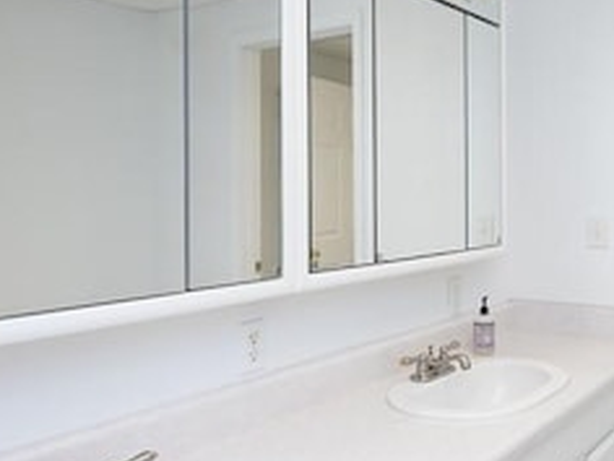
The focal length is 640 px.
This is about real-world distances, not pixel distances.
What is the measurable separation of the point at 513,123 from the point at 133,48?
146 cm

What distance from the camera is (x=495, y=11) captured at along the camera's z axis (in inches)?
84.0

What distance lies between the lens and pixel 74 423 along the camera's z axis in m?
1.35

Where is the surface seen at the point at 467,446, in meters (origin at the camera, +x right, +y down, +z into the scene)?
(0.33, 0.44, 1.30)

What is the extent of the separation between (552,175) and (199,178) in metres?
1.36

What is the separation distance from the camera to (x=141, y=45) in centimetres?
136

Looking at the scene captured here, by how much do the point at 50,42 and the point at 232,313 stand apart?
2.09 feet

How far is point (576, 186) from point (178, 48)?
4.70ft

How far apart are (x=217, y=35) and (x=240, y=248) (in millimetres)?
442

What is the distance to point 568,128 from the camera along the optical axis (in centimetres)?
217

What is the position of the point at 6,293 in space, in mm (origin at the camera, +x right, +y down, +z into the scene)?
(-421, 89, 1190)

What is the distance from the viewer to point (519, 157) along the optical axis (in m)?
2.32

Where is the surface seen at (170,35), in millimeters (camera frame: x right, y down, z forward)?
(-236, -385, 1383)

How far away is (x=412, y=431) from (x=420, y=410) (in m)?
0.10

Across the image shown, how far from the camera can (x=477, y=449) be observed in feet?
4.19

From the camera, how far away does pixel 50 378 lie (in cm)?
133

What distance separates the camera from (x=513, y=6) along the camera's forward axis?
7.58ft

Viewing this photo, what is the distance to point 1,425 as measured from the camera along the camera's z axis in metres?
1.28

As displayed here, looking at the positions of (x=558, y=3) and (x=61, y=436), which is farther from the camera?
(x=558, y=3)

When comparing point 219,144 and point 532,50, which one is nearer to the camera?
point 219,144
